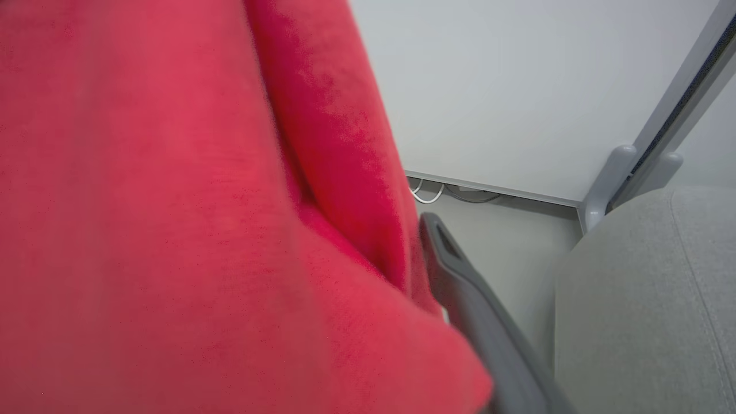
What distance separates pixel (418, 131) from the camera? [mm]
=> around 670 mm
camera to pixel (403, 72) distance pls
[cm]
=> around 58.6 cm
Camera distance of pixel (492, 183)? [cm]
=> around 69.7 cm
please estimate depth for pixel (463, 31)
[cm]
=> around 49.8 cm
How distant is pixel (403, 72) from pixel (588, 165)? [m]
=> around 0.438 m
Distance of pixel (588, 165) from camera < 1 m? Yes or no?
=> yes
